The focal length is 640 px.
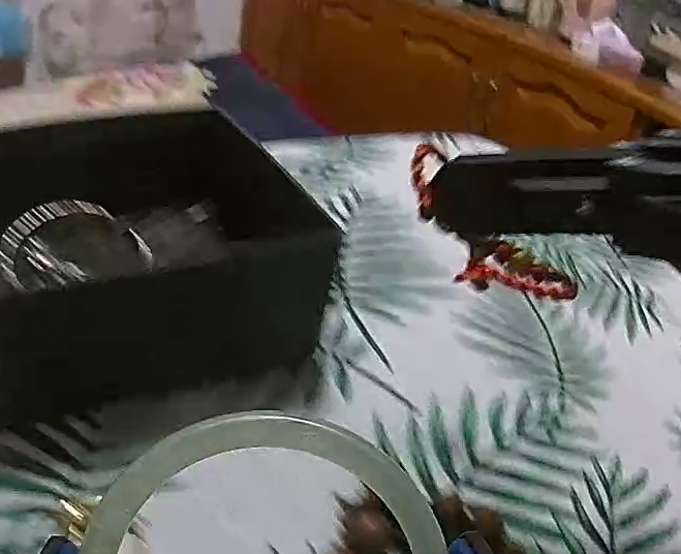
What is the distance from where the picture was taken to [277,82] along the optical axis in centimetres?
217.1

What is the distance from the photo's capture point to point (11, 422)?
0.183m

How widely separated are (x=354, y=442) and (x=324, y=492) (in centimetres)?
8.0

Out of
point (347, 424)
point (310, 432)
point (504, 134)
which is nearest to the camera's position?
point (310, 432)

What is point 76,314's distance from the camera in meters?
0.174

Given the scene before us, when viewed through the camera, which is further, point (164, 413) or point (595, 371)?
point (595, 371)

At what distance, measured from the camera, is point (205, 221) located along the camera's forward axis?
30.6 cm

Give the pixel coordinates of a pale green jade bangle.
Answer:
(155, 486)

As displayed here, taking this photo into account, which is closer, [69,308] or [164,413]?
[69,308]

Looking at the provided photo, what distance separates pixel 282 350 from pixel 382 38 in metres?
1.668

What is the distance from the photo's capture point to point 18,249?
0.228 meters

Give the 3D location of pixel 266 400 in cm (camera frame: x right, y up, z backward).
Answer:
(-2.6, -4.4, -22.2)

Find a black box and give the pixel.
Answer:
(145, 258)

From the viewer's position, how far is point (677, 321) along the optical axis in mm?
340

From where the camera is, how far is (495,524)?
18.3 centimetres

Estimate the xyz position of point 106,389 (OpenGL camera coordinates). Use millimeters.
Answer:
(-77, -36, -197)

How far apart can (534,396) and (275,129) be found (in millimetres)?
1030

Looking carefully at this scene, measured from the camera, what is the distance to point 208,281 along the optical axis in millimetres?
193

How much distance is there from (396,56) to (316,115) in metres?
0.419
